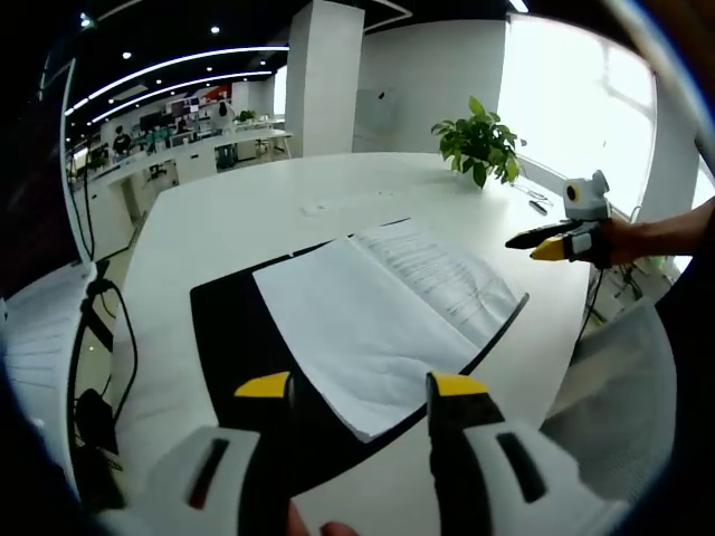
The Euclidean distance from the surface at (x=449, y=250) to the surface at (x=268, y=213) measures 0.41 meters.
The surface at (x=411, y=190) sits 0.71 meters from the camera.
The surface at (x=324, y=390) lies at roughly 0.21 meters from the camera.
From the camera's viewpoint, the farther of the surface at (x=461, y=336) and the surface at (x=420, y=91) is the surface at (x=420, y=91).
